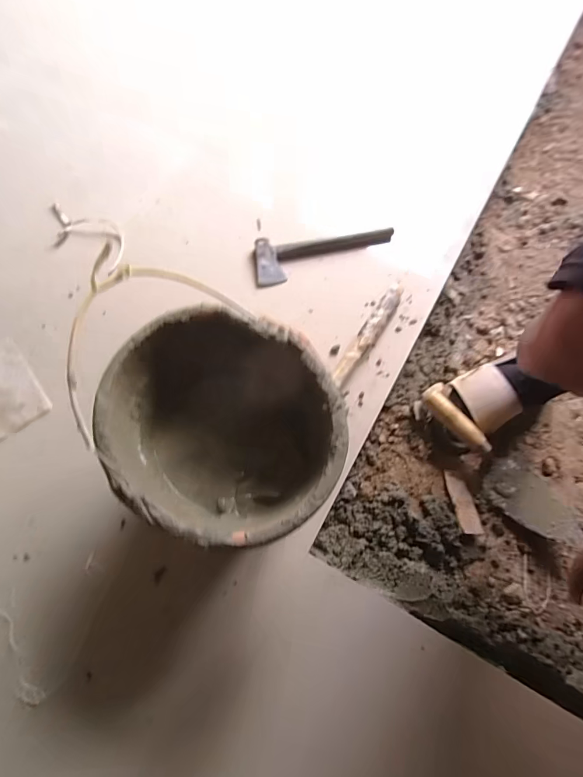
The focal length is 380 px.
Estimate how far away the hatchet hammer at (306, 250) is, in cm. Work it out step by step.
Edges: (253, 251), (391, 240)
Physical size across the view ≈ 26.8 cm
Size in the image = √((391 - 253)² + (251 - 240)²) = 138 px
Distance from the camera = focal length · physical size / size in the image = 380 · 26.8 / 138 = 73.8 cm
